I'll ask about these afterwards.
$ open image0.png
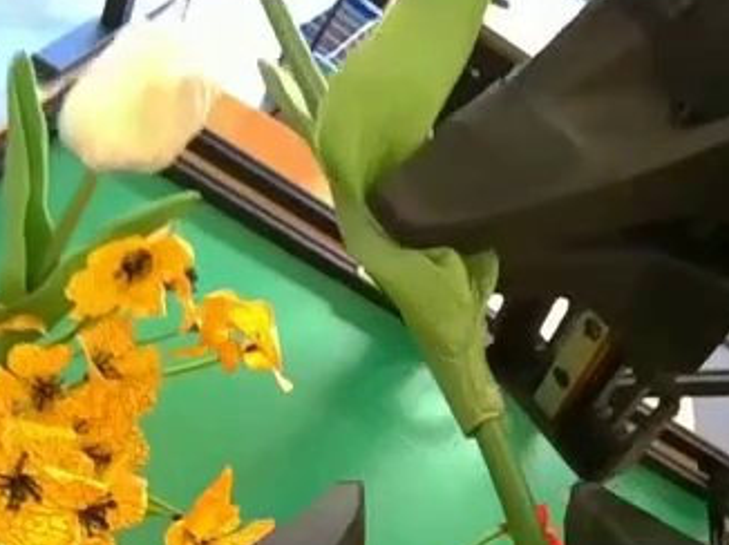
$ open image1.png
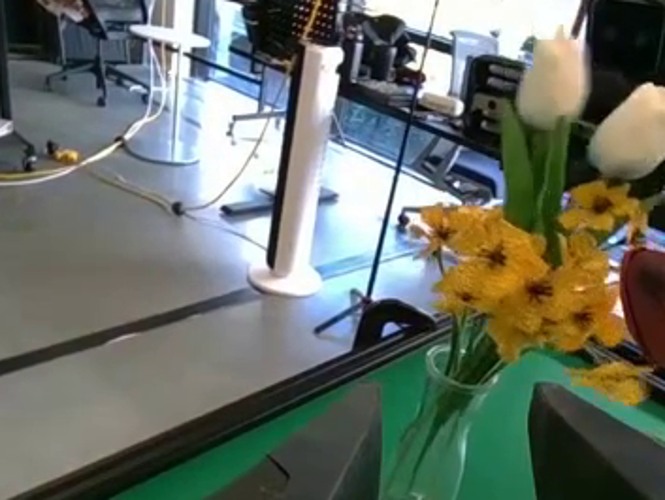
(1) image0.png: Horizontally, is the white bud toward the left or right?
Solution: left
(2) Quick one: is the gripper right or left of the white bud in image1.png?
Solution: left
